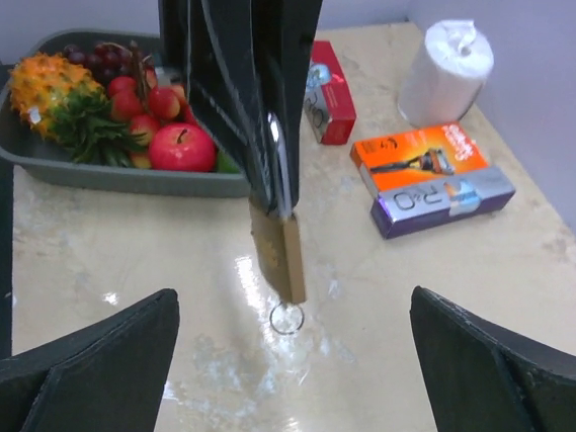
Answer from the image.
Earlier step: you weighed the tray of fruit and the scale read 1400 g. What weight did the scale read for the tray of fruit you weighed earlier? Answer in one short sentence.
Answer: The scale read 1400 g.
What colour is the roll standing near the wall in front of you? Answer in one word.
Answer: White
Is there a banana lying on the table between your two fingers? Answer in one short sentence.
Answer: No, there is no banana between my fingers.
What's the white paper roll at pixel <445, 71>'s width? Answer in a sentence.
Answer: Edge to edge, the white paper roll at pixel <445, 71> spans 10 centimeters.
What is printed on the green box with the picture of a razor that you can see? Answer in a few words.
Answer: That box is orange, not green.
